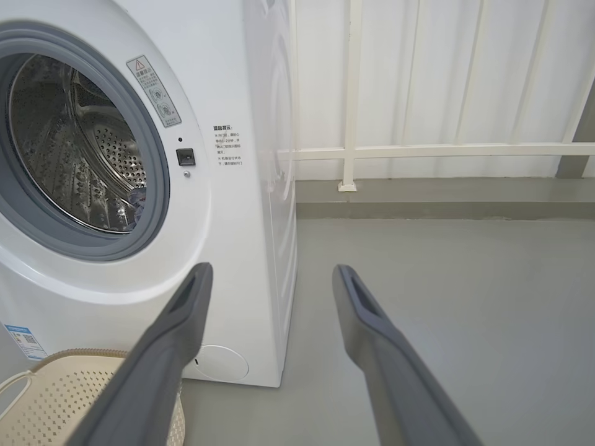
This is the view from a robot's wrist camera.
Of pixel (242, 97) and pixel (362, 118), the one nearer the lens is pixel (242, 97).
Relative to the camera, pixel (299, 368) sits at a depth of 23.1 inches.
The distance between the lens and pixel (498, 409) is 20.6 inches.
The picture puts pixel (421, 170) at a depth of 47.4 inches.
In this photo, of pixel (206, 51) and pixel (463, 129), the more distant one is pixel (463, 129).
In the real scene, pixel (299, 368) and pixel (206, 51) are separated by 21.6 inches, point to point.
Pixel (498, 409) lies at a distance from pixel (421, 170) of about 33.9 inches.
